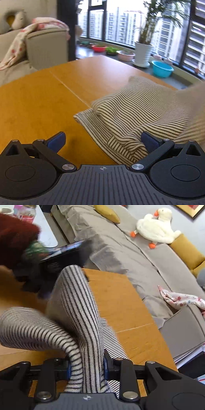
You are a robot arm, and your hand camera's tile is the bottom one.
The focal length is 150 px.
**Question:** Determine the additional camera distance of pixel (139, 208) over the striped garment located at (77, 310).
**Answer:** 63.7 inches

**Question:** Calculate the distance from the striped garment located at (77, 310) to pixel (139, 208).
**Answer:** 88.2 inches

**Question:** What's the straight distance from pixel (135, 209) over to pixel (122, 309)?
**Answer:** 78.2 inches

**Question:** depth from camera for pixel (190, 310)
**Answer:** 27.7 inches

